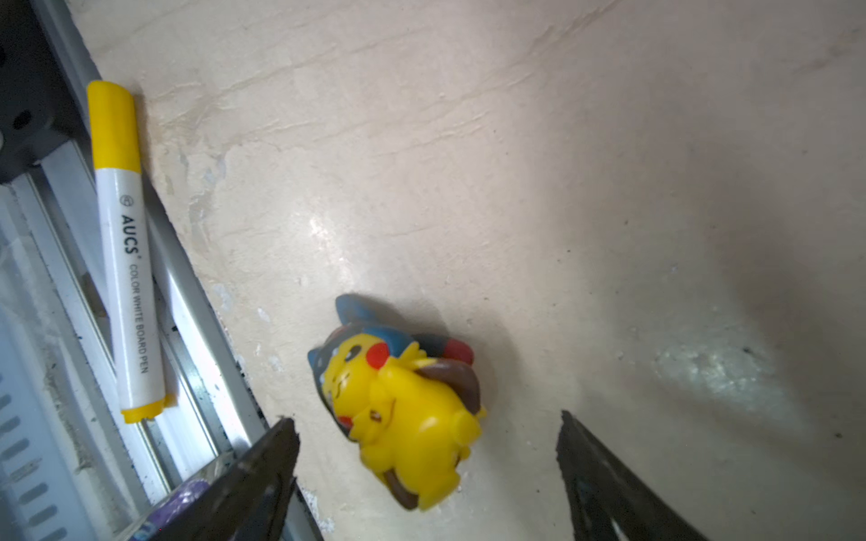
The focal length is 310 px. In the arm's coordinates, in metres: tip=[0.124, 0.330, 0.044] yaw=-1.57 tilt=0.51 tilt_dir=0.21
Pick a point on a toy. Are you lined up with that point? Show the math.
Toy: at (401, 399)
Going straight down, the gripper lands at: (425, 440)
Gap right in the image ≈ -0.006 m
Gap up in the image ≈ 0.014 m
Image right, in the arm's axes = (cos(yaw), sin(yaw)) = (cos(-1.57), sin(-1.57)) = (0.001, -1.000)
Image up, in the arm's axes = (-sin(yaw), cos(yaw)) = (1.000, 0.001)
Move = gap right × image right + gap up × image up = -0.006 × (0.001, -1.000) + 0.014 × (1.000, 0.001) = (0.014, 0.006) m
Target = tip + move = (0.124, 0.330) + (0.014, 0.006) = (0.138, 0.336) m
Distance to move = √(0.014² + 0.006²) = 0.015 m
Lined up (within 0.02 m)? 0.015 < 0.02, so yes
